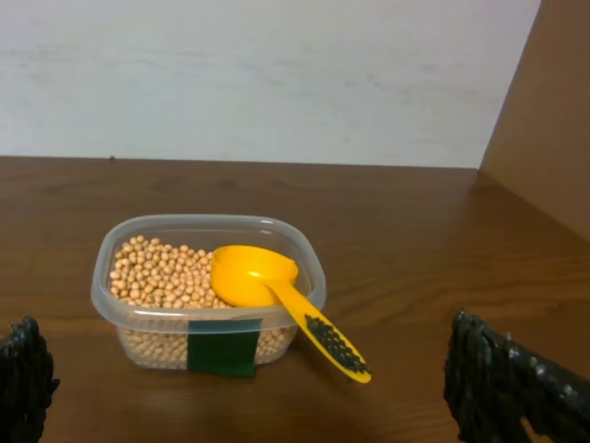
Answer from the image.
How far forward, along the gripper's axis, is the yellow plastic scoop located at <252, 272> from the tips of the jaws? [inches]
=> 6.9 inches
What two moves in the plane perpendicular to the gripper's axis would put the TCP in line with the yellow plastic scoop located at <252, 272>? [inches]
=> right 0.3 inches, then down 3.3 inches
